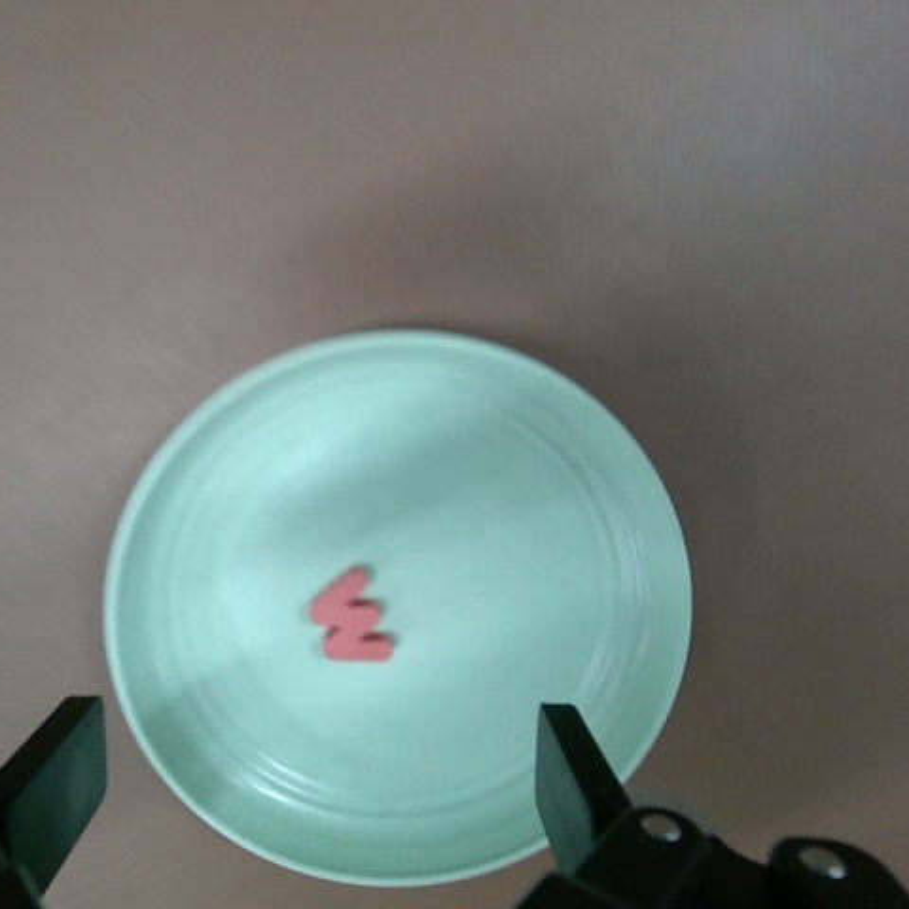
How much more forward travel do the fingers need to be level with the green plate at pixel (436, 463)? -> 99 mm
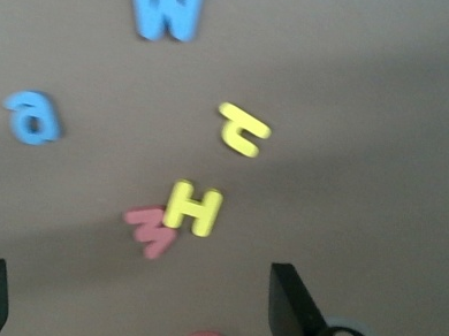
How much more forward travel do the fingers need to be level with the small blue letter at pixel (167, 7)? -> 110 mm
